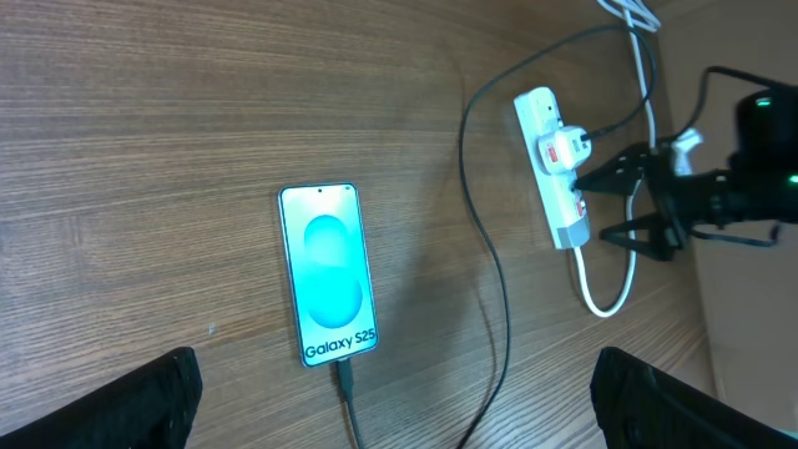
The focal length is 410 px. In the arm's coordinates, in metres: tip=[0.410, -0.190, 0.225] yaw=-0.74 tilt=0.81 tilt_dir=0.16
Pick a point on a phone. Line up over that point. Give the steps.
Phone: at (319, 207)
Where the gripper would land: (216, 310)
Error right in the picture ~ 0.072 m
Error up in the picture ~ 0.083 m
Picture right, in the arm's axes = (cos(yaw), sin(yaw)) = (cos(-0.74), sin(-0.74)) = (0.738, -0.674)
Picture up, in the arm's axes = (-sin(yaw), cos(yaw)) = (0.674, 0.738)
Move = error right * picture right + error up * picture up = 0.072 * (0.738, -0.674) + 0.083 * (0.674, 0.738) = (0.109, 0.013) m
New position = tip + move = (0.410, -0.190) + (0.109, 0.013) = (0.519, -0.177) m
Length of the move = sqrt(0.109**2 + 0.013**2) = 0.110 m
Lined up before moving (within 0.02 m)? 0.110 >= 0.02, so no
